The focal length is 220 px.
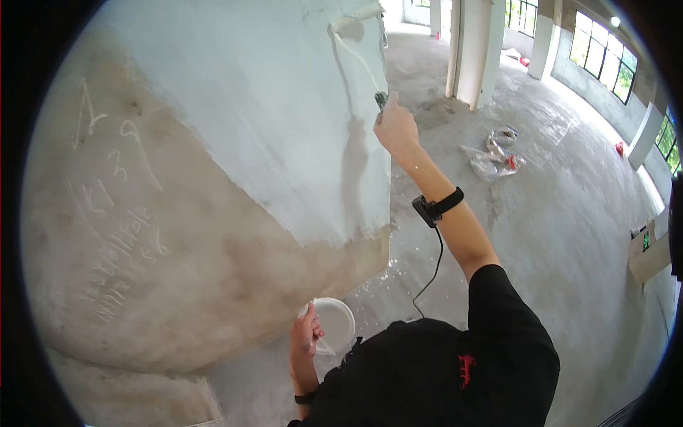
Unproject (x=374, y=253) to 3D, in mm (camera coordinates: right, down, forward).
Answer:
(120, 160, 1276)

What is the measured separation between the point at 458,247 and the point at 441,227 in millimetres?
49

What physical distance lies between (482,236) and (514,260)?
5.035 feet

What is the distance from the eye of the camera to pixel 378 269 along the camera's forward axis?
1526mm

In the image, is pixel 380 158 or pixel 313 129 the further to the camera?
pixel 380 158

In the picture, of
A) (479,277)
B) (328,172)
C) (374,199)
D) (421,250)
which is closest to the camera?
(479,277)

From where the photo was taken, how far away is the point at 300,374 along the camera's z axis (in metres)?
0.380

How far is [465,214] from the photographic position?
350mm

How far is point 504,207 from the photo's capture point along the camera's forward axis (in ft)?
5.627

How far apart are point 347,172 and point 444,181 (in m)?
0.333

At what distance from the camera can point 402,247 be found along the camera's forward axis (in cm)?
172.6

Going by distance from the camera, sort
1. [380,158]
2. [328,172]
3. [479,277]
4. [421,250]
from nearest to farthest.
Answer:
[479,277]
[328,172]
[380,158]
[421,250]

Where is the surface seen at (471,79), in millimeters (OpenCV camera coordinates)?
(1545, -1915, 2071)

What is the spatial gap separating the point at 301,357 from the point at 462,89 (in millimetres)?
3404

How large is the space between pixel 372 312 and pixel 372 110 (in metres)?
1.367

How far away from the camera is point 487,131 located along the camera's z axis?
2.153 m

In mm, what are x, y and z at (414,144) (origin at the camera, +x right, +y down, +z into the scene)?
(111, -148, 371)

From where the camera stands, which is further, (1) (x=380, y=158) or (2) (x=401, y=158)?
(1) (x=380, y=158)

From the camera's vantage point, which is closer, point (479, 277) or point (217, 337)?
point (479, 277)

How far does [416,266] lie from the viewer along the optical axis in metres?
1.656

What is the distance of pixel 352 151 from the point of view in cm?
58.3

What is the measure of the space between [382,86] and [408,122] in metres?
0.165

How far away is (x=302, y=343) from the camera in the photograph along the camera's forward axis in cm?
41.9
